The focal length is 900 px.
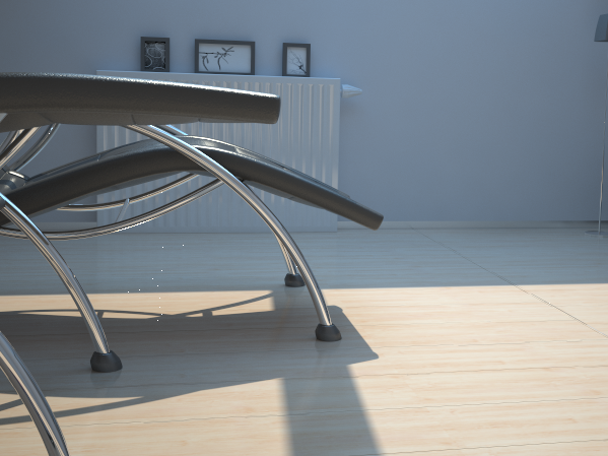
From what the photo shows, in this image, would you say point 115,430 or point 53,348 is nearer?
point 115,430

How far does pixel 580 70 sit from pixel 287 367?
10.7 feet

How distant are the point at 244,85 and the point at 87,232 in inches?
84.6

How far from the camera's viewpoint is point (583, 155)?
4.97 meters

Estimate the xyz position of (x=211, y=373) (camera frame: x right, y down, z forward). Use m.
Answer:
(-0.23, 0.36, 2.29)

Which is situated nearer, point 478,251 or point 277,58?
point 478,251

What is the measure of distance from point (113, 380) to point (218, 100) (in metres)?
0.93

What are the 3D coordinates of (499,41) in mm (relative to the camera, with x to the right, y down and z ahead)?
(1069, -1022, 4817)

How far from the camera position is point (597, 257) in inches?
159

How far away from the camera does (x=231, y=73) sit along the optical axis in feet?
15.1

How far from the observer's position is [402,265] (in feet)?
12.4

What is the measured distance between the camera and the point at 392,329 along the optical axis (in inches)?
107

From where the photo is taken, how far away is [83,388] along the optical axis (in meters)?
2.17

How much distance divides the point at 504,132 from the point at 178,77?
5.86ft

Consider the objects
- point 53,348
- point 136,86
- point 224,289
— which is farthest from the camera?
point 224,289

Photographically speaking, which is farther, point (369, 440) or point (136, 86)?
point (369, 440)

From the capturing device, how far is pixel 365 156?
4805 mm

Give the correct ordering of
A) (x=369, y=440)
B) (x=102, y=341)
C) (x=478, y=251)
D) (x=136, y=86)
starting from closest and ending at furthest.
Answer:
(x=136, y=86) < (x=369, y=440) < (x=102, y=341) < (x=478, y=251)

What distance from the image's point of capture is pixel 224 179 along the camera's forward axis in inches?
98.4

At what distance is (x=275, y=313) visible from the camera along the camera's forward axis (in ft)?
9.59

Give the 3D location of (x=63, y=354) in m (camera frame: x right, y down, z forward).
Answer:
(-0.63, 0.33, 2.45)

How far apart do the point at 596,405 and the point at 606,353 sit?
462 millimetres

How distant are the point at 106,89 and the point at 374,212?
1263mm
